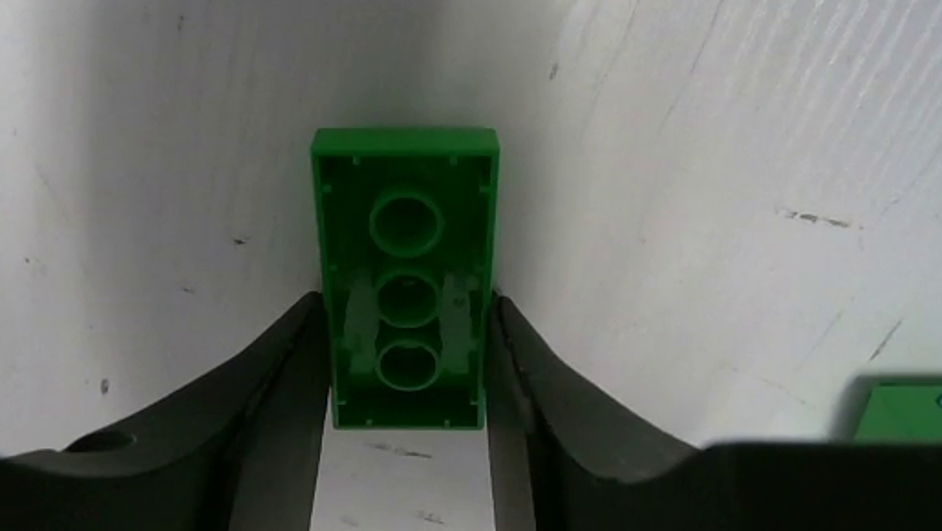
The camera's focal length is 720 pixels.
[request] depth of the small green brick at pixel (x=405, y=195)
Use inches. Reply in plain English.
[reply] Relative to the camera, the small green brick at pixel (x=405, y=195) sits at a depth of 4.8 inches.
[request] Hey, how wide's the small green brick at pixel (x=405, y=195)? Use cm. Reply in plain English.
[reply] The small green brick at pixel (x=405, y=195) is roughly 3.1 centimeters across.
